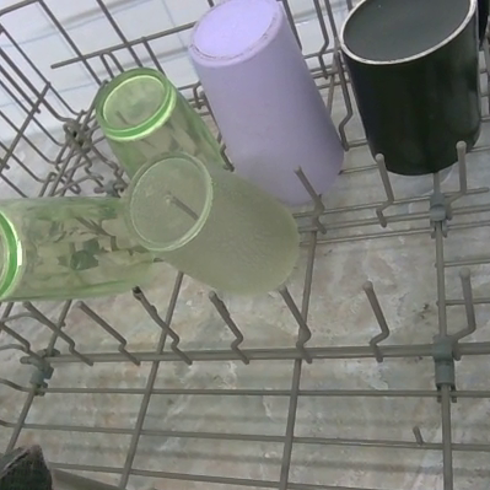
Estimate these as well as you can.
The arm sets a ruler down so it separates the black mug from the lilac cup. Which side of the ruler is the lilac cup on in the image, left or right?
left
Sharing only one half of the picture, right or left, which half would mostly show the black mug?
right
